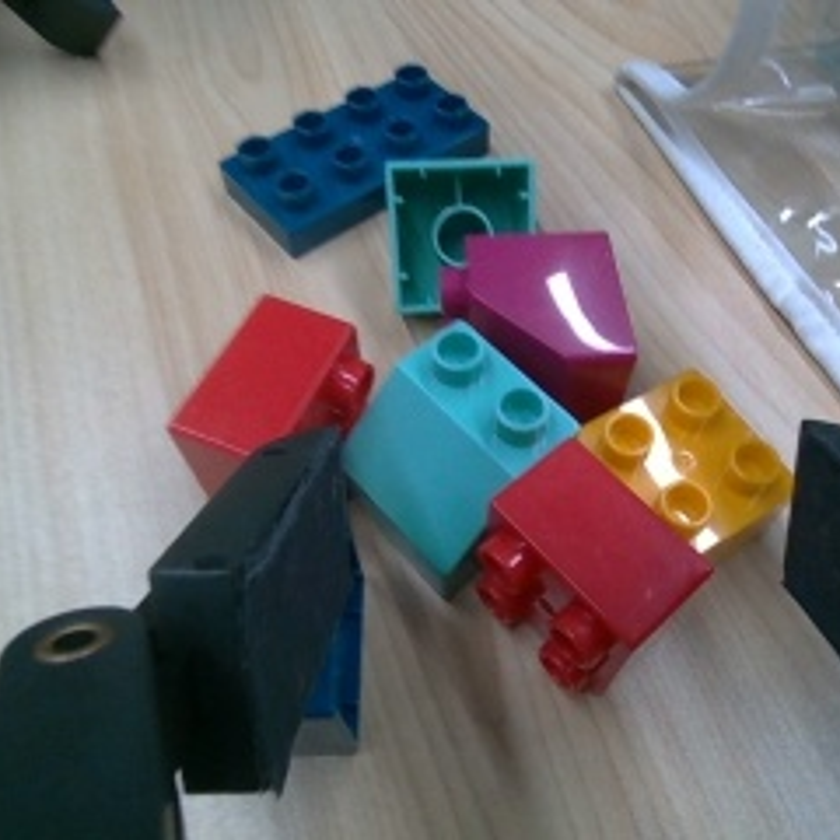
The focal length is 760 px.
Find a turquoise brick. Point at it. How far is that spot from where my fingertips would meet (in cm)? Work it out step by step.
Where the fingertips would meet: pixel (566, 464), depth ≈ 11.2 cm
Turquoise brick: pixel (463, 425), depth ≈ 13.0 cm
Forward = object depth - fingertip depth = 13.0 - 11.2 = 1.8 cm
Right of the fingertips ≈ -1.6 cm
Down from the fingertips ≈ -0.6 cm
Distance = √(forward² + right² + down²) = √(1.8² + (-1.6)² + (-0.6)²) = 2.5 cm
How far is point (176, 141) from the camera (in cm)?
20.4
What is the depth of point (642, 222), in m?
0.198
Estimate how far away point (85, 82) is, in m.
0.215
